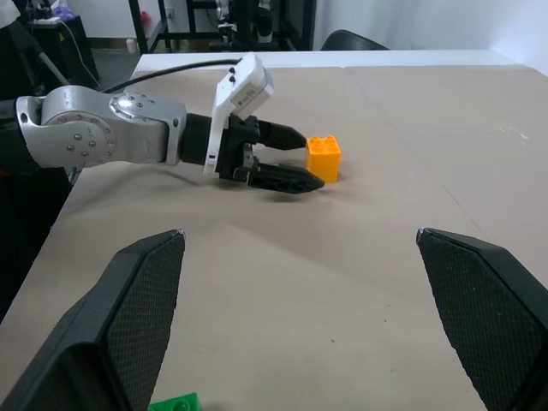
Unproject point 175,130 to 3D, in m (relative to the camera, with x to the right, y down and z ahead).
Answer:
(-0.083, -0.065, 0.296)

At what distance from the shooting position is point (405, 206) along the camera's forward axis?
0.339 m

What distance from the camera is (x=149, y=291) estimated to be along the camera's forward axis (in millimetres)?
75

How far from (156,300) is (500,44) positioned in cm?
93.0

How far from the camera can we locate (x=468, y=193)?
36.1cm

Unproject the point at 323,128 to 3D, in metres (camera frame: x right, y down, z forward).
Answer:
(0.073, -0.105, 0.463)

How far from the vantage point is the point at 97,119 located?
26.6 centimetres

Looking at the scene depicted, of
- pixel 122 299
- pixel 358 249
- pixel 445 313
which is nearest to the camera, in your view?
pixel 122 299

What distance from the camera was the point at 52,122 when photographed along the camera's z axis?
258 mm

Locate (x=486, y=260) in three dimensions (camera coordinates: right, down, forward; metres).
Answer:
(0.048, 0.012, 0.074)

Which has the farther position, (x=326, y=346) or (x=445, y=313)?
(x=326, y=346)

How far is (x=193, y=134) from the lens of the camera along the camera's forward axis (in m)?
0.306

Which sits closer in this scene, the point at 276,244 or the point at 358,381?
the point at 358,381

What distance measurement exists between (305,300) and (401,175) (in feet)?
0.700

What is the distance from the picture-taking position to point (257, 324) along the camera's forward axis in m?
0.230

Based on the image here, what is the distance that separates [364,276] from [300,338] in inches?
2.96

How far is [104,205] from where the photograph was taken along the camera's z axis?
328 millimetres

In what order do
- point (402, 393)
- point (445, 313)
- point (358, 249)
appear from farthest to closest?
point (358, 249) > point (402, 393) > point (445, 313)

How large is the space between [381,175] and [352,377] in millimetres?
238

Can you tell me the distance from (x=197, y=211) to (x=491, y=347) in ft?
0.916

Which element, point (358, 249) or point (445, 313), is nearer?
point (445, 313)

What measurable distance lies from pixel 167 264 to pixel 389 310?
199 millimetres

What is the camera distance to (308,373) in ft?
0.672
